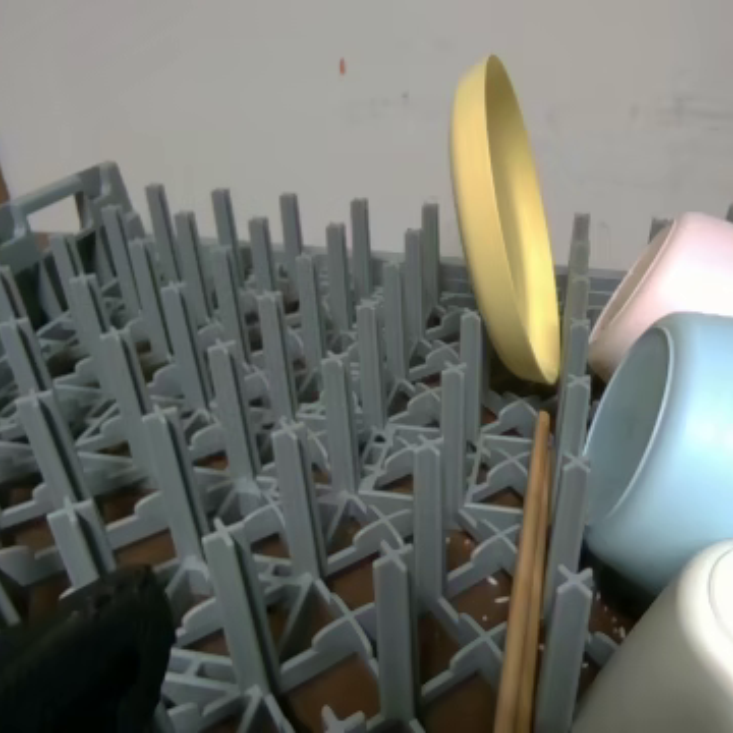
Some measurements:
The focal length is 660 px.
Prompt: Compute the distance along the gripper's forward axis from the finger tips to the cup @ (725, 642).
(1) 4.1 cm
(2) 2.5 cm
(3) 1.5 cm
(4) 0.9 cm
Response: (1)

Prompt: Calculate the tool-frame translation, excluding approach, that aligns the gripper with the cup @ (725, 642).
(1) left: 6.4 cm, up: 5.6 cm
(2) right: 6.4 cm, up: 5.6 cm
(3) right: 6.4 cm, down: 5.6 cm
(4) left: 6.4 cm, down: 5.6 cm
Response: (3)

